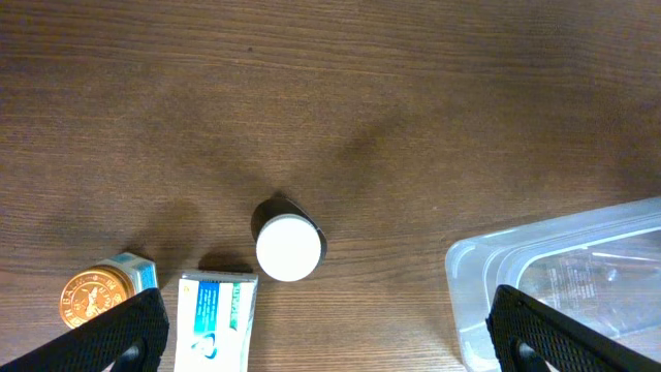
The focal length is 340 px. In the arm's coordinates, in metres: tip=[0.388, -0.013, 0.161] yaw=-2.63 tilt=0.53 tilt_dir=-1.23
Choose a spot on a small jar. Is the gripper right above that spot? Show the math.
Small jar: at (120, 277)
Where the gripper would land: (316, 266)
Error right in the image ≈ -0.117 m
Error up in the image ≈ -0.016 m
Image right, in the arm's axes = (cos(yaw), sin(yaw)) = (cos(-2.63), sin(-2.63)) = (-0.872, -0.490)
Image up, in the arm's axes = (-sin(yaw), cos(yaw)) = (0.490, -0.872)
Move = error right · image right + error up · image up = -0.117 · (-0.872, -0.490) + (-0.016) · (0.490, -0.872) = (0.094, 0.071) m
Target = tip + move = (0.388, -0.013) + (0.094, 0.071) = (0.482, 0.058) m
Length of the move = √(0.094² + 0.071²) = 0.118 m
Lined up (within 0.02 m)? 0.118 ≥ 0.02, so no
